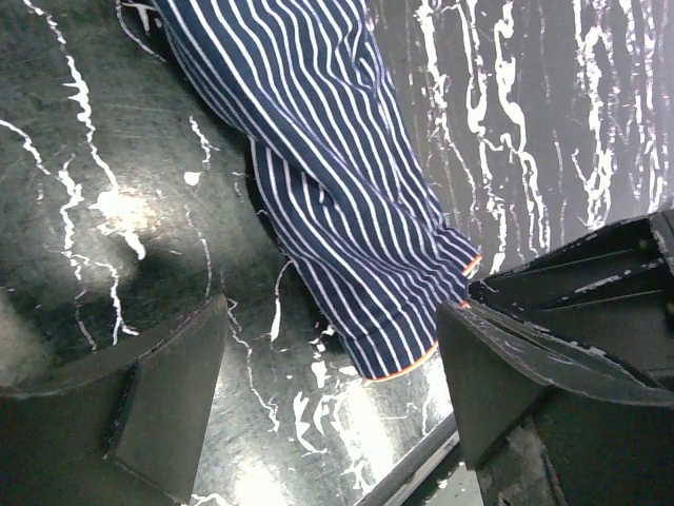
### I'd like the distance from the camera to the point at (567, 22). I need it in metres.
0.324 metres

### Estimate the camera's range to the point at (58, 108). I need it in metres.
0.132 metres

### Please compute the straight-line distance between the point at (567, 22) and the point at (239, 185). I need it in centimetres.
31.2 centimetres

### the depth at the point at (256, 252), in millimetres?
179 millimetres

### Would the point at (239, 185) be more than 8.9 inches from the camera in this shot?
no

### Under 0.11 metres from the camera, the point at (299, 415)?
no

